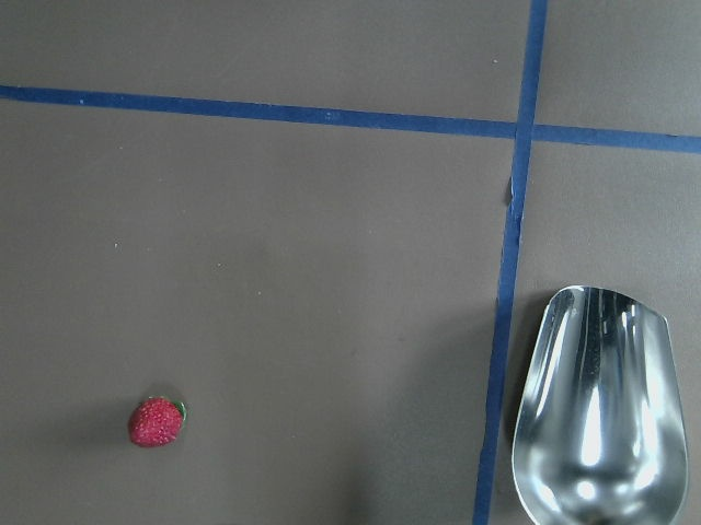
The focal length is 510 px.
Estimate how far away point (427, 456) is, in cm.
32.8
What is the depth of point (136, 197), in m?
0.334
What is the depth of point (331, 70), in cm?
32.1
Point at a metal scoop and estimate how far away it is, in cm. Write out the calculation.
Position in the image: (599, 456)
Opposite edges: (520, 405), (679, 405)
Size in the image = 679 - 520 = 159 px
Actual size ≈ 9.2 cm
Distance = focal length · actual size / size in the image = 510 · 9.2 / 159 = 29.5 cm
